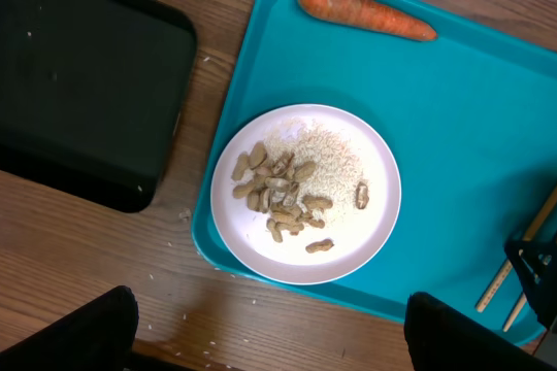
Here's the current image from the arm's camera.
**From the wrist camera's point of view, how high or low is the carrot relative to the gripper's aim? Report lengths in mm. Reply in plain English.**
Roughly 79 mm up.

**Compute the distance along the gripper's forward axis from the finger tips to the carrot. Report lengths in mm. Reply in plain English.**
It's 246 mm.

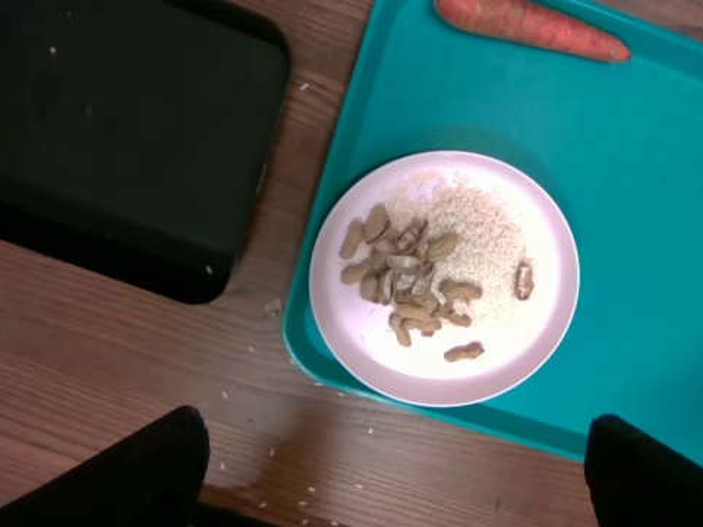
**From the wrist camera's point of view, how high or low is the carrot relative to the gripper's aim? Report lengths in mm. Reply in plain English.**
Roughly 78 mm up.

**Compute the distance along the gripper's forward axis from the finger tips to the white plate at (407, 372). Report lengths in mm. Reply in plain English.**
It's 220 mm.

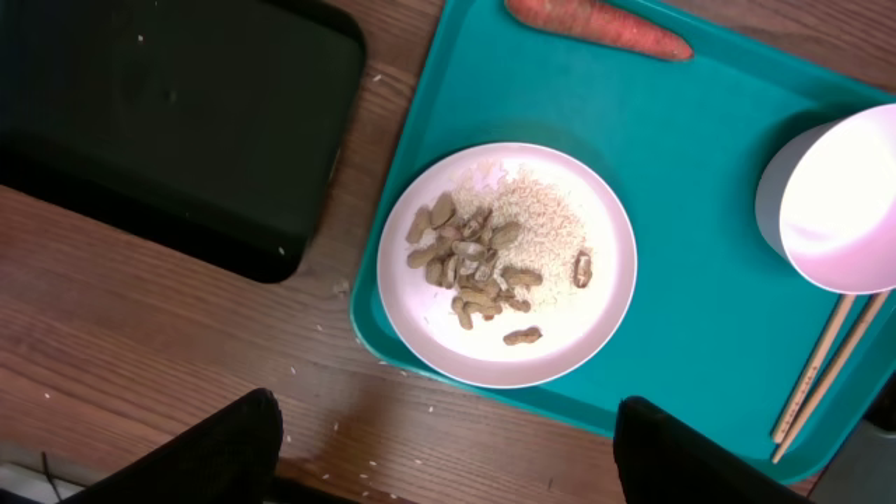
**From the wrist camera's point of view, how high or low is the carrot relative to the gripper's aim? Report lengths in mm. Reply in plain English.**
Roughly 79 mm up.

**Compute the distance along the gripper's forward axis from the finger tips to the white plate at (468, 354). Report lengths in mm. Reply in plain English.**
It's 220 mm.

